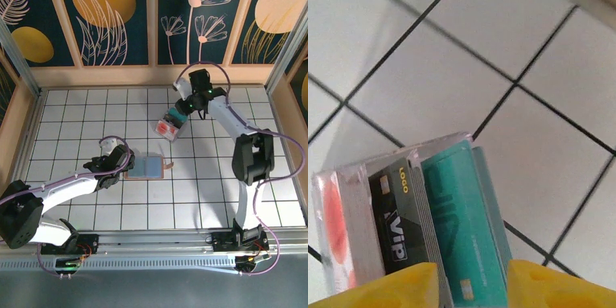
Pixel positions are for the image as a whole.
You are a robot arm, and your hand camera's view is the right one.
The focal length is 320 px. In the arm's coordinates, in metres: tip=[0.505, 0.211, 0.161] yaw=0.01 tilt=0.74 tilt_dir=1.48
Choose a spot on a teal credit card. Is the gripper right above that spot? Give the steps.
Teal credit card: at (458, 222)
Where the gripper would land: (456, 264)
Gap right in the image ≈ 0.001 m
Gap up in the image ≈ 0.023 m
Image right, in the arm's axes = (cos(yaw), sin(yaw)) = (cos(0.01), sin(0.01)) = (1.000, 0.010)
Image up, in the arm's axes = (-sin(yaw), cos(yaw)) = (-0.010, 1.000)
Move = gap right × image right + gap up × image up = 0.001 × (1.000, 0.010) + 0.023 × (-0.010, 1.000) = (0.001, 0.023) m
New position = tip + move = (0.505, 0.211) + (0.001, 0.023) = (0.506, 0.234) m
Length of the move = √(0.001² + 0.023²) = 0.023 m
Lined up (within 0.02 m)? 0.023 ≥ 0.02, so no
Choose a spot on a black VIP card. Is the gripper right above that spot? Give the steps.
Black VIP card: at (394, 216)
Where the gripper would land: (456, 264)
Gap right in the image ≈ -0.037 m
Gap up in the image ≈ 0.028 m
Image right, in the arm's axes = (cos(yaw), sin(yaw)) = (cos(0.01), sin(0.01)) = (1.000, 0.010)
Image up, in the arm's axes = (-sin(yaw), cos(yaw)) = (-0.010, 1.000)
Move = gap right × image right + gap up × image up = -0.037 × (1.000, 0.010) + 0.028 × (-0.010, 1.000) = (-0.037, 0.028) m
New position = tip + move = (0.505, 0.211) + (-0.037, 0.028) = (0.468, 0.239) m
Length of the move = √((-0.037)² + 0.028²) = 0.046 m
Lined up (within 0.02 m)? 0.046 ≥ 0.02, so no
